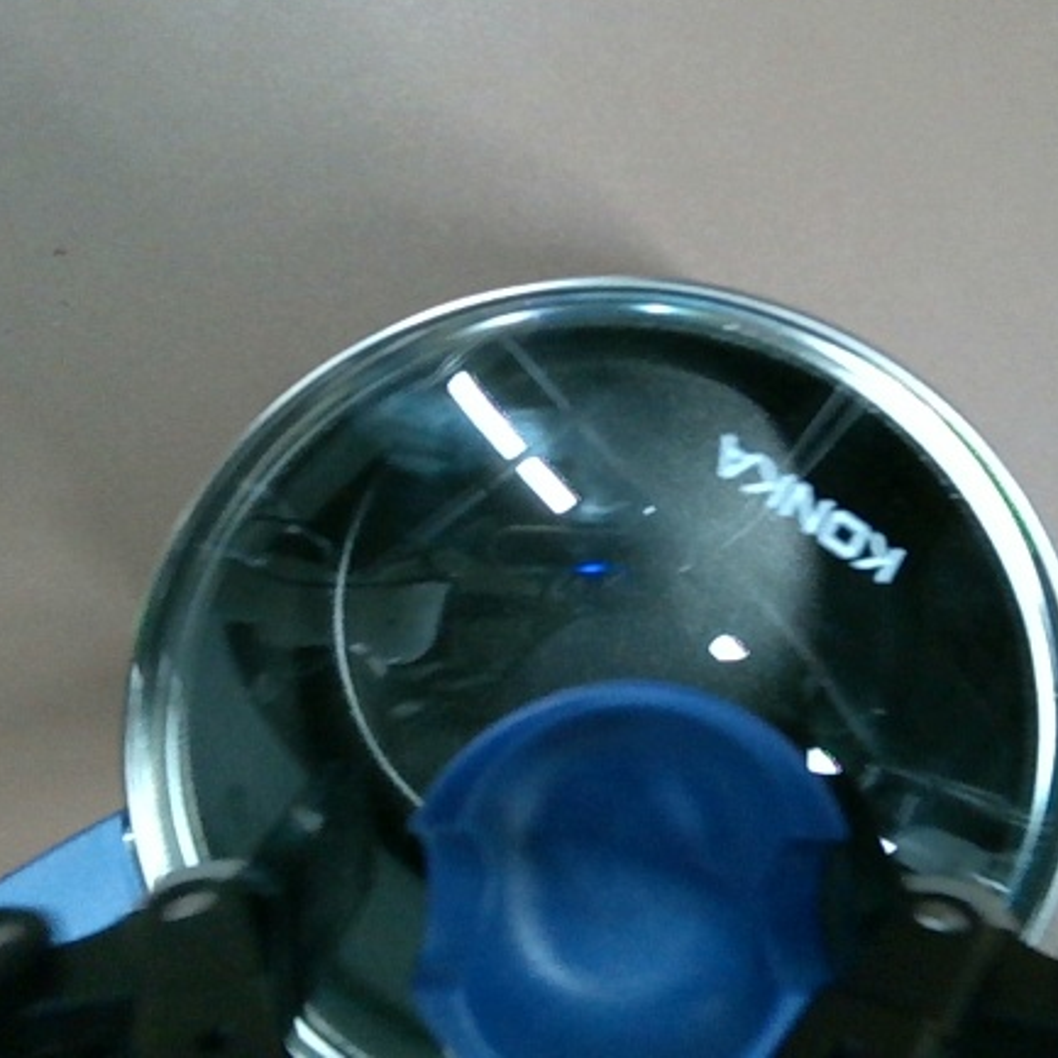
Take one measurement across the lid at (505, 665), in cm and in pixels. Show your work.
Actual size ≈ 16.4 cm
Opposite edges: (129, 743), (1050, 554)
Apparent size = sqrt((1050 - 129)^2 + (743 - 554)^2) = 940 px
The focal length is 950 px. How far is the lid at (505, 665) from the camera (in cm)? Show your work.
Depth = focal length * actual size / apparent size = 950 * 16.4 / 940 = 16.6 cm
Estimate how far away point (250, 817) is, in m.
0.18
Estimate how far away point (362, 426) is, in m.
0.16
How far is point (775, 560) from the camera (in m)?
0.18
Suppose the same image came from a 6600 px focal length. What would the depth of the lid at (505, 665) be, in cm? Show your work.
Depth = focal length * actual size / apparent size = 6600 * 16.4 / 940 = 115.1 cm
